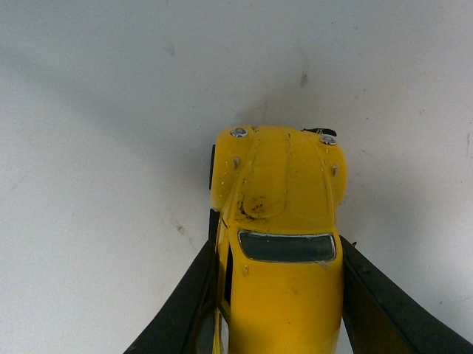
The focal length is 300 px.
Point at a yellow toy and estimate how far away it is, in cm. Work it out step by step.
Position in the image: (278, 184)
Opposite edges: (216, 240), (339, 240)
Span in pixels = 339 - 216 = 123 px
True span: about 3.5 cm
Distance from the camera = focal length * true span / span in pixels = 300 * 3.5 / 123 = 8.5 cm
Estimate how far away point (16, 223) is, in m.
0.10
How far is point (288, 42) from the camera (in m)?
0.11
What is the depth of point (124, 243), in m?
0.11
